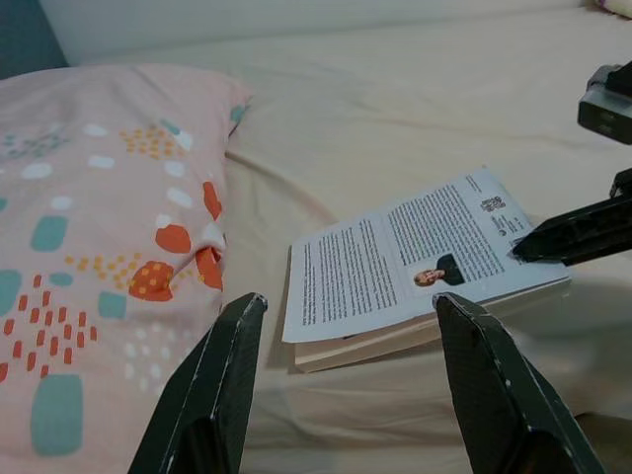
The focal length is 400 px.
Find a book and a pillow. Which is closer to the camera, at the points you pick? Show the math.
Book: pixel (367, 276), depth: about 34.3 cm
Pillow: pixel (113, 183), depth: about 30.4 cm
Depths: 30.4 < 34.3
Answer: pillow
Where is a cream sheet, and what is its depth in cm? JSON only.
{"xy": [362, 118], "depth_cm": 60.3}
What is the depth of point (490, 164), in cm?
49.4
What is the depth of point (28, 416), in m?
0.197
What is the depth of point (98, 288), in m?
0.245
